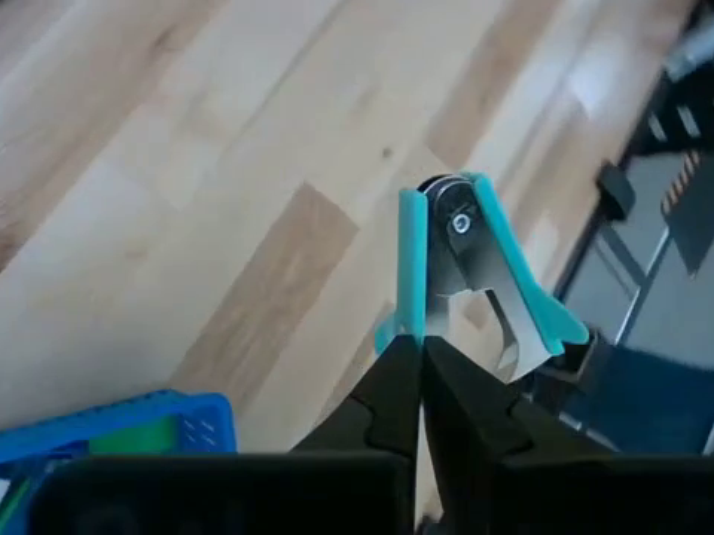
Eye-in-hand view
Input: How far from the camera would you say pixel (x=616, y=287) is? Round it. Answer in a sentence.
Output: From where the picture was taken, pixel (x=616, y=287) is about 45 cm away.
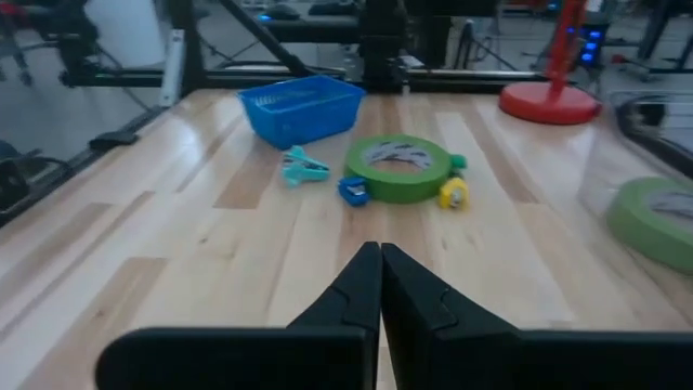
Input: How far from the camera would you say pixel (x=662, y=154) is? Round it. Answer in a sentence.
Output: From where the picture was taken, pixel (x=662, y=154) is about 44 cm away.
